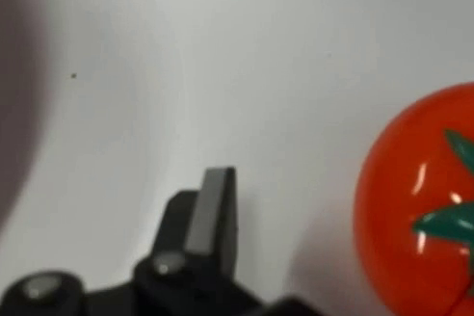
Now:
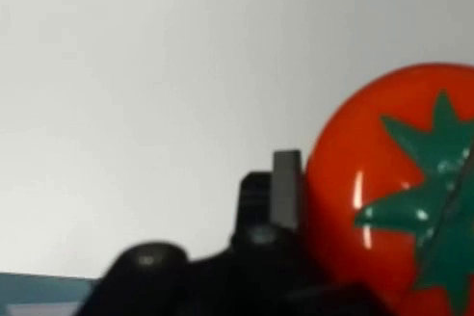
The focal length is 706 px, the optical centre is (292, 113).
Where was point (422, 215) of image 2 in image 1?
moved
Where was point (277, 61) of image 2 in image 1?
out of view
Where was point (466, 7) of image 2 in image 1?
out of view
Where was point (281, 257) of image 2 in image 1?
on the gripper
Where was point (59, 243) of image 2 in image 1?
out of view
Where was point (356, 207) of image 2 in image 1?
moved
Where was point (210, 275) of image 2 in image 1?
on the gripper
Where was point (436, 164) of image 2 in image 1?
moved
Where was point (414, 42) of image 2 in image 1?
out of view
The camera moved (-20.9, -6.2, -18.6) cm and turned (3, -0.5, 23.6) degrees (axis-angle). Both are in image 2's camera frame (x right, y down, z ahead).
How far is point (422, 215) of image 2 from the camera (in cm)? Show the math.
Match in image 1: it moved, so can't triangulate
Depth by eye ≈ 13.8 cm
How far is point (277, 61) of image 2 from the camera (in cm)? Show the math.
Match in image 1: out of view, so can't triangulate
Depth by eye ≈ 44.4 cm
